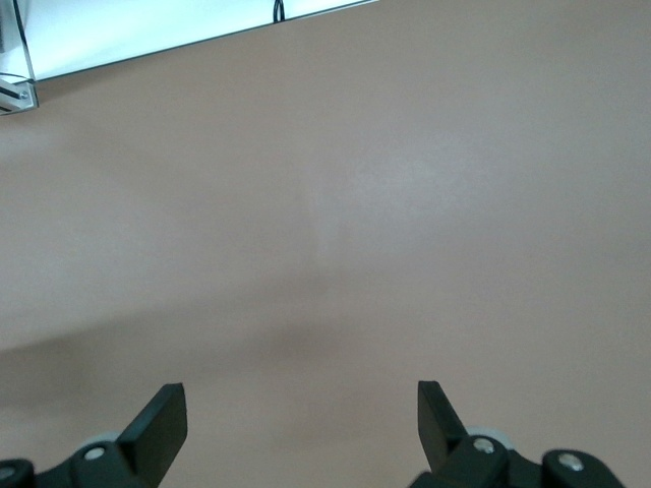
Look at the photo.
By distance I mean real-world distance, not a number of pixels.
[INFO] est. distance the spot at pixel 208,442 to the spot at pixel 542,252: 630 mm.
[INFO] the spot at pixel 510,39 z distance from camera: 592 mm.
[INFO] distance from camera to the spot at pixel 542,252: 609 mm.
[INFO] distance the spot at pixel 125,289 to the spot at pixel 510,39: 731 mm.
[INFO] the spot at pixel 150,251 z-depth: 651 mm.
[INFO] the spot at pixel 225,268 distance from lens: 644 mm.
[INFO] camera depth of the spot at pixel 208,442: 662 mm.
